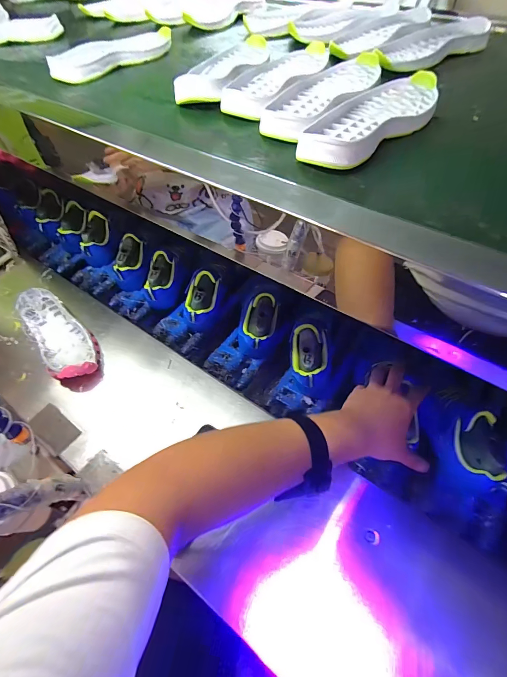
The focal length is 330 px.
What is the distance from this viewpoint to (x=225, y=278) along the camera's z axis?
73.9 cm

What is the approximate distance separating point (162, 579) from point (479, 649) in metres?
0.520

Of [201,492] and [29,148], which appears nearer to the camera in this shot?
[201,492]

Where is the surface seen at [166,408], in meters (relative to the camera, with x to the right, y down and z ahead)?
(-0.144, 0.117, 0.555)

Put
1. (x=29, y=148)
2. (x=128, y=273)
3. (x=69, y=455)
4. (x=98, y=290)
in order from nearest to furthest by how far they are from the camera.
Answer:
1. (x=69, y=455)
2. (x=128, y=273)
3. (x=98, y=290)
4. (x=29, y=148)

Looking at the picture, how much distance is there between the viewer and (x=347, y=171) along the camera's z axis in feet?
1.100

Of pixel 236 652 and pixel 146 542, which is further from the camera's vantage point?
pixel 236 652

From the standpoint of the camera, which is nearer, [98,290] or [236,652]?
[236,652]

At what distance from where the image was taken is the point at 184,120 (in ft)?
1.442

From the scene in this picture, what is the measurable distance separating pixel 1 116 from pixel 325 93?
100.7cm

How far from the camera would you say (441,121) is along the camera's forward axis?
0.400 m

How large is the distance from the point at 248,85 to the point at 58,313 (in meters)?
0.531

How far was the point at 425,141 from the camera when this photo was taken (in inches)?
14.55

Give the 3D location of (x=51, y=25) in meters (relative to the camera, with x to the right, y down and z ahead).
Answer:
(-0.425, -0.656, 0.700)

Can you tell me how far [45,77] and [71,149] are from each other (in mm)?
738

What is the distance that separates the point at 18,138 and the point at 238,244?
814 millimetres

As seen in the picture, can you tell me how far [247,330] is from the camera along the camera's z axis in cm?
62.6

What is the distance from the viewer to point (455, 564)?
507mm

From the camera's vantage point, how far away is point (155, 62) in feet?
1.923

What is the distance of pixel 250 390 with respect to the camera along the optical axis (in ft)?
2.008

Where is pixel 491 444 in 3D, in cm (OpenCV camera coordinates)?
(32.4, 14.5, 45.4)

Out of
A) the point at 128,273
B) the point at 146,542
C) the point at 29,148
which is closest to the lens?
the point at 146,542

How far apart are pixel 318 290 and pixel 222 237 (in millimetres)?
568
